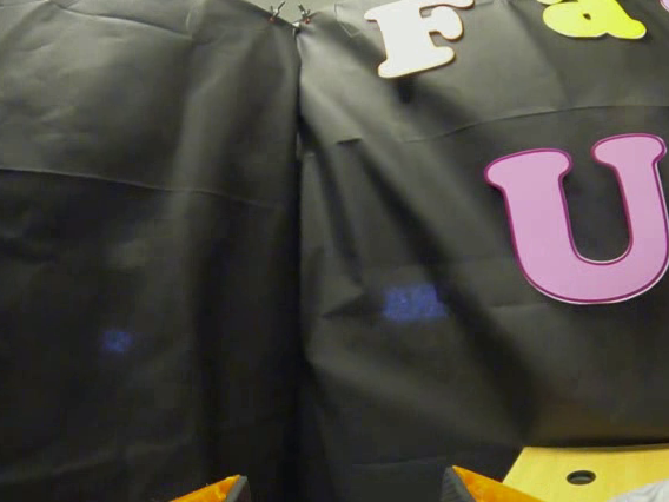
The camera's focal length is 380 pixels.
### Depth of the spot at pixel column 339, row 146 from the viewer?
31.2 inches

### Which object lies further away from the lens, the spot at pixel column 61, row 425 or the spot at pixel column 562, row 304?
The spot at pixel column 562, row 304

### camera distance: the spot at pixel column 101, row 123 less than the spot at pixel column 68, row 474? (Y/N)
N

### the spot at pixel column 491, row 396 further than 10 inches from cam
(Y/N)
Y

### Give me the direct distance from the spot at pixel column 562, row 304 to the spot at pixel column 230, row 240.
22.4 inches

### More than 10 inches between the camera and the spot at pixel column 230, row 240? (Y/N)
Y

